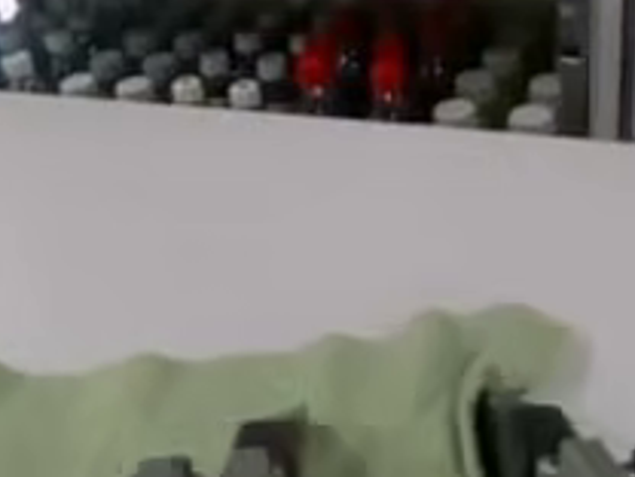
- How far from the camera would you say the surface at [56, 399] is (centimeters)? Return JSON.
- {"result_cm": 26.8}
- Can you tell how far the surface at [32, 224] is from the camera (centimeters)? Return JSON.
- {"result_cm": 35.4}
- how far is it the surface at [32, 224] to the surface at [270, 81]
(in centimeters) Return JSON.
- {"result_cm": 67.7}
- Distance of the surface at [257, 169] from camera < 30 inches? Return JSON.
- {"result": true}
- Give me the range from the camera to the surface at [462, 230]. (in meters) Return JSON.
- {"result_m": 0.309}
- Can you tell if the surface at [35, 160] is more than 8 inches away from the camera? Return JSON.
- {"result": true}
